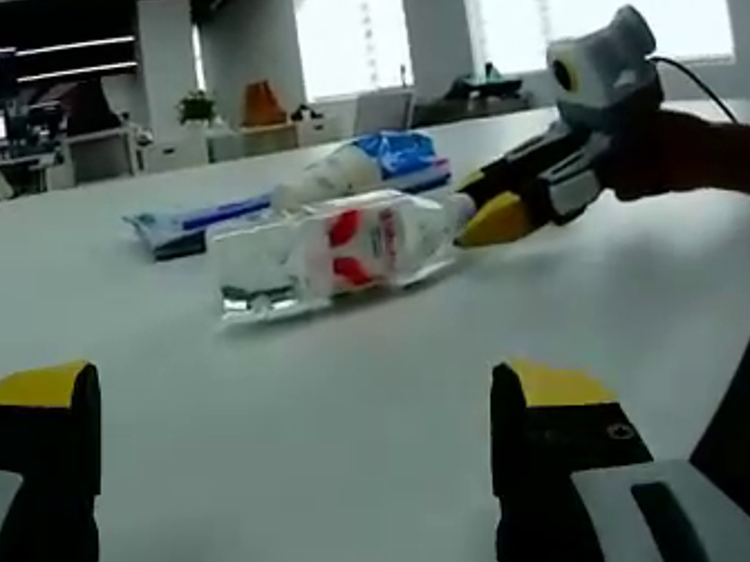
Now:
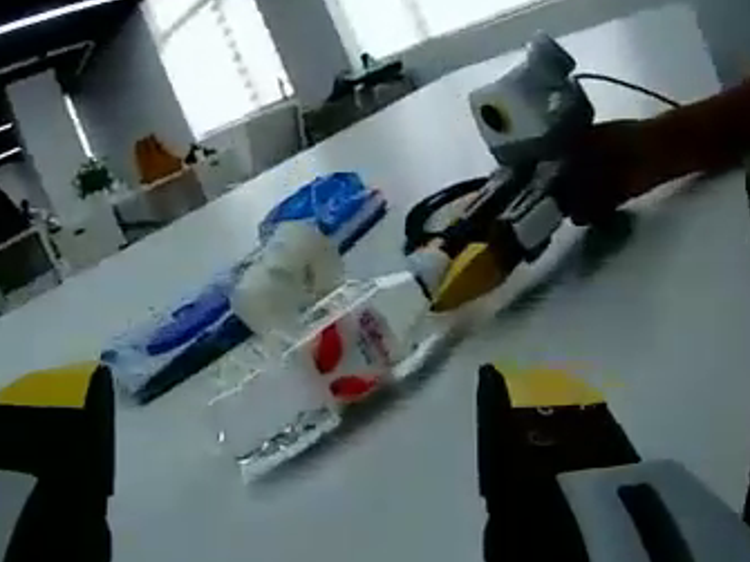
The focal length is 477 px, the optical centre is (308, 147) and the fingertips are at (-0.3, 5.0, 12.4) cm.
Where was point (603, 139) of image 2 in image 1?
[663, 127]
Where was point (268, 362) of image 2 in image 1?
[286, 220]
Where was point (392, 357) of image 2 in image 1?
[398, 261]
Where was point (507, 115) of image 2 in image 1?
[575, 76]
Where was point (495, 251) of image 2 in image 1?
[527, 207]
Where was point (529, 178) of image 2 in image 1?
[580, 144]
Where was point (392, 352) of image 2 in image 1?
[399, 256]
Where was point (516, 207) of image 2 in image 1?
[558, 170]
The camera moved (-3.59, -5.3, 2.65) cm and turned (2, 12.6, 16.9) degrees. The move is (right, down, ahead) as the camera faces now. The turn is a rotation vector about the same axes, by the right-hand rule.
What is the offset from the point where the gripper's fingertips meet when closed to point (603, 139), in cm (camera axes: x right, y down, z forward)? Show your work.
Match in image 1: (663, 127)
Lens distortion: too large to triangulate
Depth by eye ≈ 28.5 cm
Right of the camera ≈ 20.5 cm
Down from the camera ≈ -0.6 cm
Offset = (right, down, depth) - fingertips = (20.5, -0.6, 28.5) - (-0.3, 5.0, 12.4) = (20.8, -5.6, 16.1) cm
Between the fingers? no
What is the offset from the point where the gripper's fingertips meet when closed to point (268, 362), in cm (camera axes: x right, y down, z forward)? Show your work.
Match in image 1: (286, 220)
Lens distortion: too large to triangulate
Depth by eye ≈ 23.8 cm
Right of the camera ≈ -2.1 cm
Down from the camera ≈ 11.6 cm
Offset = (right, down, depth) - fingertips = (-2.1, 11.6, 23.8) - (-0.3, 5.0, 12.4) = (-1.8, 6.6, 11.4) cm
Between the fingers? no
